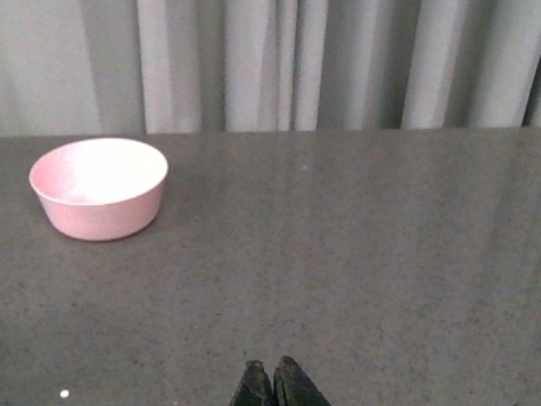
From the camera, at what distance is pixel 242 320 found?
454 mm

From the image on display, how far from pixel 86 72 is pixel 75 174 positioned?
0.496ft

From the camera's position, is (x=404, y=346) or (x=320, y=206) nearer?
(x=404, y=346)

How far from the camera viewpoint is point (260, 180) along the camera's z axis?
0.636 metres

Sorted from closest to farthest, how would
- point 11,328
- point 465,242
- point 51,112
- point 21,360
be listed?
point 21,360, point 11,328, point 465,242, point 51,112

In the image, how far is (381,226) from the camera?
0.571 m

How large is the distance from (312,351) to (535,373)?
0.145m

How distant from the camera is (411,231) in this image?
1.863 feet

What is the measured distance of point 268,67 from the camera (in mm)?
688

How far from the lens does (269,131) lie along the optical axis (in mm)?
739

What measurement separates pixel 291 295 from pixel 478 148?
34.2 centimetres

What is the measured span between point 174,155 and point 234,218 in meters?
0.143

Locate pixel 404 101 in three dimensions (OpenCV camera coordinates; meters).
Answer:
(0.158, -0.120, 0.771)

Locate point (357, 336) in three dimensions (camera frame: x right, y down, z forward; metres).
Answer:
(0.060, 0.094, 0.445)

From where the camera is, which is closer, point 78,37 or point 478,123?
point 78,37

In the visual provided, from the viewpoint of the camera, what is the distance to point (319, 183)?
634 millimetres

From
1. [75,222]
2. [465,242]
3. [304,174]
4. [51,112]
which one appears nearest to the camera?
[75,222]

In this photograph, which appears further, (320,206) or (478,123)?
(478,123)

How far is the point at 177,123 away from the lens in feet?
2.380

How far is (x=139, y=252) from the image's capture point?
521mm

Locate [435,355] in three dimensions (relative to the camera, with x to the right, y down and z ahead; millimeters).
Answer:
(111, 104, 433)

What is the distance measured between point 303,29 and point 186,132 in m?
0.173

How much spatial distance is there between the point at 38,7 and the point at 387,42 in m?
0.378
